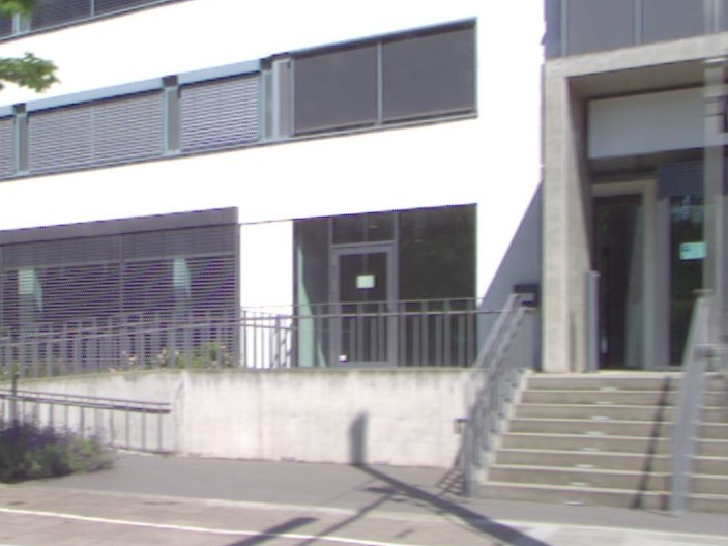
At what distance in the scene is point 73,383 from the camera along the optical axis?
16278 mm

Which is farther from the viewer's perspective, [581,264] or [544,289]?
[581,264]

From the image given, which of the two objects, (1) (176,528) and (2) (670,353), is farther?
(1) (176,528)

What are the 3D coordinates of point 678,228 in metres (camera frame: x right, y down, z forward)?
(1.61, -0.21, 5.79)

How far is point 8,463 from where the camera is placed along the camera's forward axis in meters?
12.6

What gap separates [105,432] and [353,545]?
8602 mm

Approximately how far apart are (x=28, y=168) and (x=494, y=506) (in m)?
15.4

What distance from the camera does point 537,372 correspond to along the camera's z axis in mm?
15399

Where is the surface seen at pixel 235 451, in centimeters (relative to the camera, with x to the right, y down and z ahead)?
(-192, 256, 1505)

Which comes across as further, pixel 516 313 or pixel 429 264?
pixel 429 264

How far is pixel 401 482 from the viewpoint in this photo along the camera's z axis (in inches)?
488

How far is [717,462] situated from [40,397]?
1052 centimetres

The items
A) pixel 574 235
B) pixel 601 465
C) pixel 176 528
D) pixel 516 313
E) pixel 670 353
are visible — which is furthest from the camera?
pixel 574 235

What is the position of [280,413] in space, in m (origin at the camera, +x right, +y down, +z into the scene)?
(-1.25, 1.98, 14.82)

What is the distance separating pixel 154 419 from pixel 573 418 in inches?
257

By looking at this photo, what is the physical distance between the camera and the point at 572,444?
11.8 m

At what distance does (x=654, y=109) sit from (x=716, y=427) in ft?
21.5

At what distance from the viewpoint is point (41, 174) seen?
22102 millimetres

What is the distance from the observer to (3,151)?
74.7ft

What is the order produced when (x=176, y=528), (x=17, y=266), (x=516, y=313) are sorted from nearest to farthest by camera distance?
(x=176, y=528), (x=516, y=313), (x=17, y=266)

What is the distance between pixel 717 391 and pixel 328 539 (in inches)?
226

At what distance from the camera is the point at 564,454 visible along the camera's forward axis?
11.5 m

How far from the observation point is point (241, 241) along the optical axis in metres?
20.1
